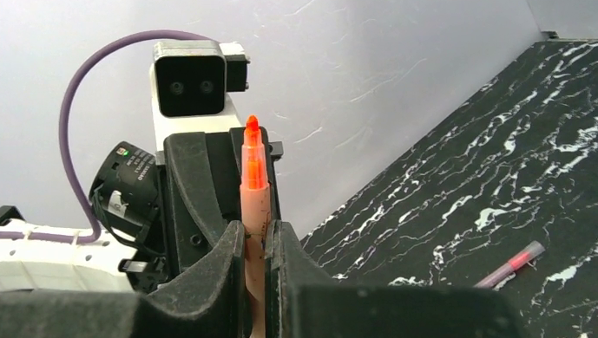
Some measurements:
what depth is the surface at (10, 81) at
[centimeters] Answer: 57.6 centimeters
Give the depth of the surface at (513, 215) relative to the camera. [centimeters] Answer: 48.4 centimeters
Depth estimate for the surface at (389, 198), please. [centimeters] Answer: 66.8 centimeters
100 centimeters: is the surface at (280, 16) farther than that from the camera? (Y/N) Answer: N
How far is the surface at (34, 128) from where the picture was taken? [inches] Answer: 23.8 inches
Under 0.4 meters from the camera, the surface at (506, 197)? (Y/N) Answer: N
